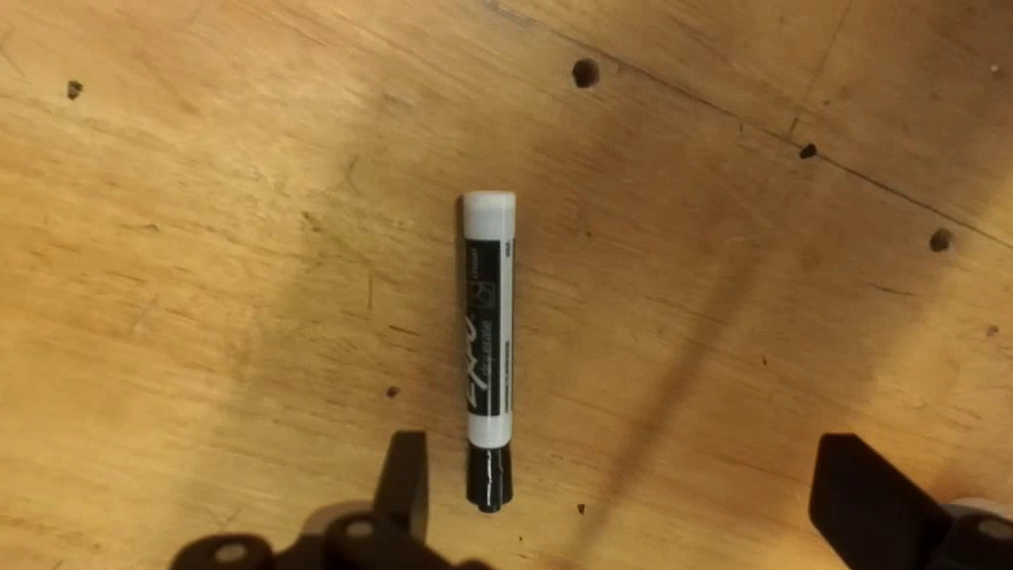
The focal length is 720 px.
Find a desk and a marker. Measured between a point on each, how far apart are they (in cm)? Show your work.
Desk: at (130, 295), depth ≈ 25.1 cm
Marker: at (489, 345), depth ≈ 25.5 cm
Gap in the image plane ≈ 12.6 cm
Depth gap = 25.5 - 25.1 = 0.4 cm
Straight-line distance = √(gap in the image plane² + depth gap²) = √(12.6² + 0.4²) = 12.6 cm
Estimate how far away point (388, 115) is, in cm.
24.7
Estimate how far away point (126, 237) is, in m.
0.246
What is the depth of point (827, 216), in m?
0.278
